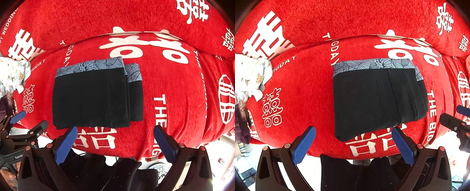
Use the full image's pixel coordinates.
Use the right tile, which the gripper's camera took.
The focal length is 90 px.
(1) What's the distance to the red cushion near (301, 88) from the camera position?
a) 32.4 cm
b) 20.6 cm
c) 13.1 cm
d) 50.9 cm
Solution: a
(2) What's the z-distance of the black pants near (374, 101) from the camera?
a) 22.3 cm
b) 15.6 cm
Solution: a
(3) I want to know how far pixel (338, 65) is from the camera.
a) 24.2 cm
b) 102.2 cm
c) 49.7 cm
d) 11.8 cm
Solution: a
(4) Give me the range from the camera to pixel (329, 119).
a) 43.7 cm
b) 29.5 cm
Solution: b
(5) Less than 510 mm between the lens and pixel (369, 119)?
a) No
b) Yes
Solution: b
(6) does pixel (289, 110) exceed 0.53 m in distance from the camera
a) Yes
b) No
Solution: b
